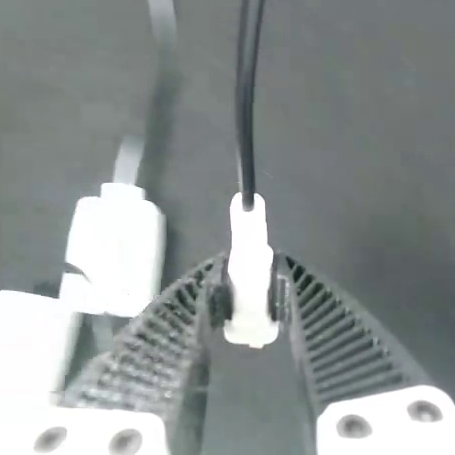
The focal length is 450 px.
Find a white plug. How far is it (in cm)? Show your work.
Position in the image: (250, 327)
Edge pixels: (227, 269), (271, 271)
Size in pixels = √((271 - 227)² + (271 - 269)²) = 44 px
Physical size ≈ 1.2 cm
Depth = focal length × physical size / size in pixels = 450 × 1.2 / 44 = 12.3 cm
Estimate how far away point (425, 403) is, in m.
0.08
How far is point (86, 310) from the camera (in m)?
0.18
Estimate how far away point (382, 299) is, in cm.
19.5
